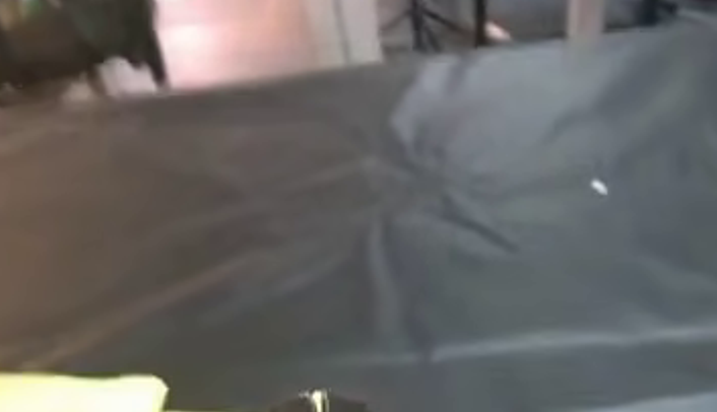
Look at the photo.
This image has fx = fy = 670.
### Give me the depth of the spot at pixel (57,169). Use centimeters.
approx. 44.0 centimeters

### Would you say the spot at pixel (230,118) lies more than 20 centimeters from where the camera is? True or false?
true

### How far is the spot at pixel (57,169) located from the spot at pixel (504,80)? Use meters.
approx. 0.303 meters

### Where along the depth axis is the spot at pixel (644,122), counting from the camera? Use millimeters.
approx. 385 millimeters

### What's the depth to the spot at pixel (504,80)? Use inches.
approx. 17.7 inches

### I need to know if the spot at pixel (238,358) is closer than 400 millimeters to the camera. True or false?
true

